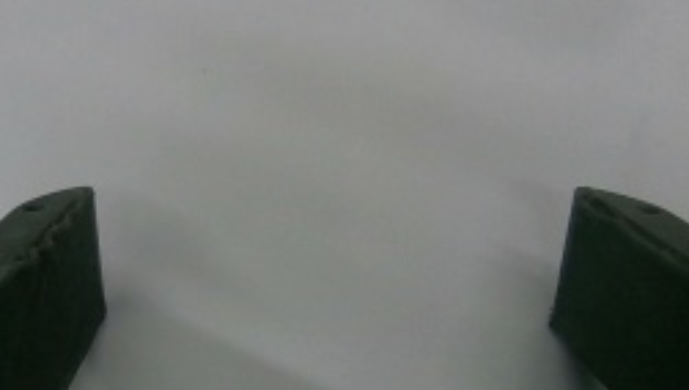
Relative to the camera, the point at 533,23 sits at a depth of 14.1 centimeters.
The distance from the camera to the point at 580,308 is 9.1 centimeters.
The Euclidean distance from the point at 580,308 to the point at 127,344 measures 7.3 centimeters.
Along the camera's viewing axis, the point at 457,70 is 13.3 centimeters out.
The point at 533,23 and the point at 314,322 sit about 8.6 centimeters from each other.
